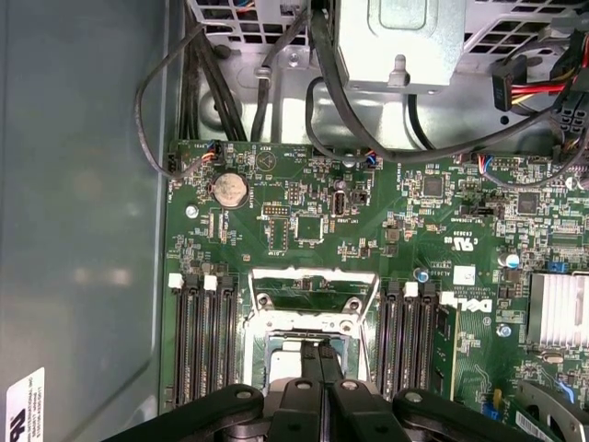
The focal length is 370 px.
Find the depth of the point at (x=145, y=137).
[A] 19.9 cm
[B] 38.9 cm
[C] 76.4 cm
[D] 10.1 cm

[A] 19.9 cm

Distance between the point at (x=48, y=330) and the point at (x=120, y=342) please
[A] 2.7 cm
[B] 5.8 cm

[B] 5.8 cm

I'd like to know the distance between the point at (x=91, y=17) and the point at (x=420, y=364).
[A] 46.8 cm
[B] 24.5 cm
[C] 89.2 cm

[B] 24.5 cm

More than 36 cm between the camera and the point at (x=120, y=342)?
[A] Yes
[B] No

[B] No

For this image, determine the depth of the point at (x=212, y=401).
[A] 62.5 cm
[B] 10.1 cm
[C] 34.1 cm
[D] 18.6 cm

[B] 10.1 cm

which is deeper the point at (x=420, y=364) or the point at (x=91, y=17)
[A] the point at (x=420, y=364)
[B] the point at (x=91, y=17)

[A] the point at (x=420, y=364)

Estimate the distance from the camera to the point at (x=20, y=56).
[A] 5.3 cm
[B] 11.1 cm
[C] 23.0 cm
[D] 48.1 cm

[B] 11.1 cm

